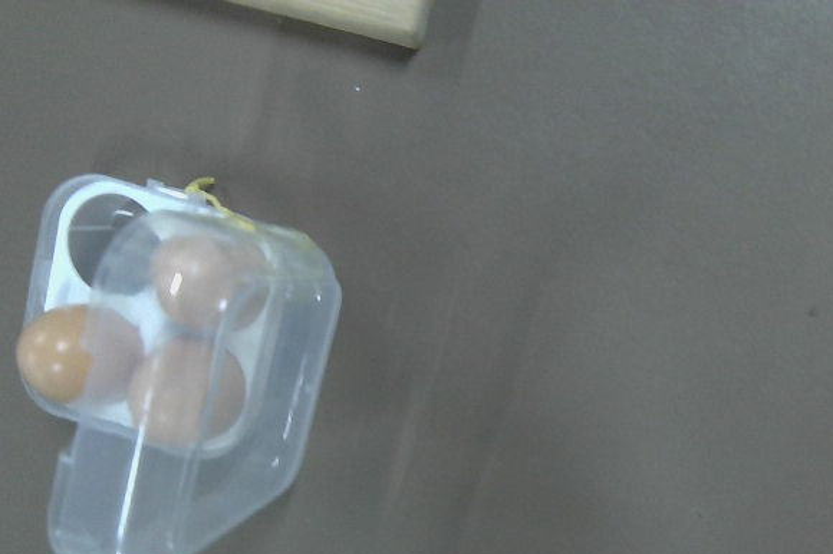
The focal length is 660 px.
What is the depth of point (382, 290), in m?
0.292
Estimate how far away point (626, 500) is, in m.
0.288
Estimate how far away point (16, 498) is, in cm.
32.8
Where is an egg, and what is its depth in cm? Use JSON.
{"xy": [59, 345], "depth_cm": 25.2}
